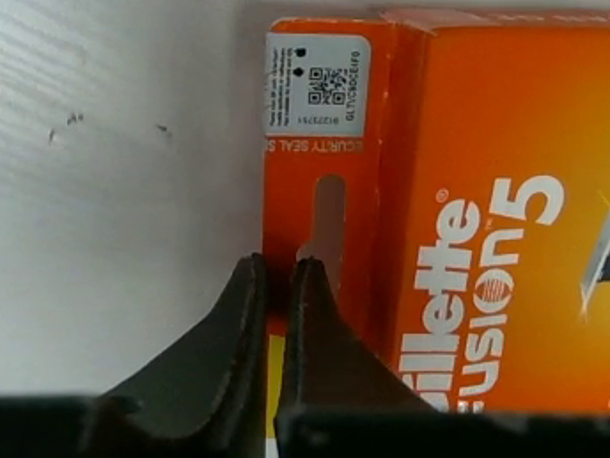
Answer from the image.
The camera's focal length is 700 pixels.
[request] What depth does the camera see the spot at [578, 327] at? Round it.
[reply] It's about 16 cm away.
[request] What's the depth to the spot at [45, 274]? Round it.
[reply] I'd say 17 cm.
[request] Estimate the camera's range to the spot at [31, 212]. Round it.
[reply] Estimated at 16 cm.
